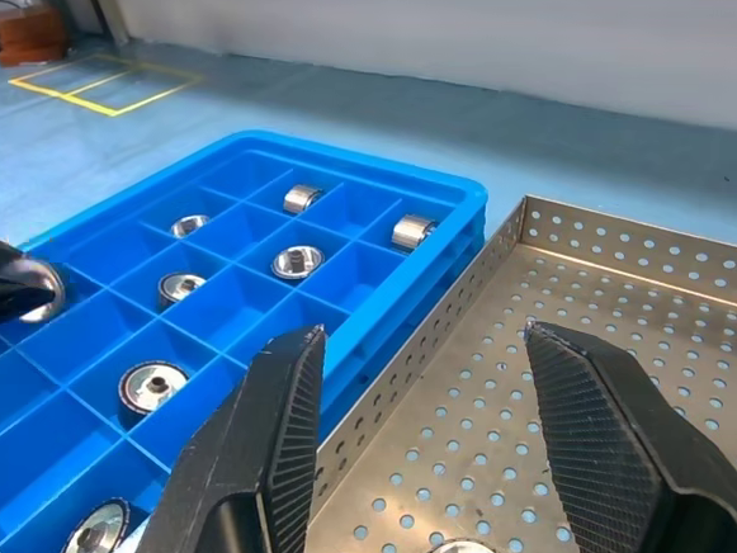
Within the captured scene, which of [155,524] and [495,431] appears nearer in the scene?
[155,524]

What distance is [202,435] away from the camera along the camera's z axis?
0.068 meters

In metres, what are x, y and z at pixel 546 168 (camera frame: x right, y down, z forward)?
(0.168, -0.102, 0.474)

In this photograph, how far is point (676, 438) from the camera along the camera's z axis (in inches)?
2.53

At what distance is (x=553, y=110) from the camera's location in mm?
572

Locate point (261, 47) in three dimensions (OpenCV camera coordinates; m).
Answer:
(-0.173, -0.371, 0.816)

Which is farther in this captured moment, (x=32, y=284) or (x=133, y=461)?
(x=32, y=284)

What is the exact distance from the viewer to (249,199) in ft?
1.276

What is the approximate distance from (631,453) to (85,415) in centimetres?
27.5

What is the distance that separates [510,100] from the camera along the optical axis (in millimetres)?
603

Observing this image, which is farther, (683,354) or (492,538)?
(683,354)

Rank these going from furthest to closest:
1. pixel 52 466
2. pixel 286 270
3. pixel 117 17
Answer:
pixel 117 17
pixel 286 270
pixel 52 466

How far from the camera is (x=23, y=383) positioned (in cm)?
27.1

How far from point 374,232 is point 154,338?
0.159 m

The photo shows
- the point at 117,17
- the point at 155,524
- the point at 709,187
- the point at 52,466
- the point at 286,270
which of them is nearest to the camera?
the point at 155,524

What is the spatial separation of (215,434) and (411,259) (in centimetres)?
23.1

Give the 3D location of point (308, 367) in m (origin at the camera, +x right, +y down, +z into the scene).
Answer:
(-0.010, 0.015, 0.085)

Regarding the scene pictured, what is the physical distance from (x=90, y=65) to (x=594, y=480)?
1012 mm

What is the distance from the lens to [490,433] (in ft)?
0.836

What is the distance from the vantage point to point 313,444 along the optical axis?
8.2 centimetres

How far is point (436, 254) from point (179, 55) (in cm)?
77.1

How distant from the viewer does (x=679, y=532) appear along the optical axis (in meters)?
0.060

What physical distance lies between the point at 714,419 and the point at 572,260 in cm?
14.0
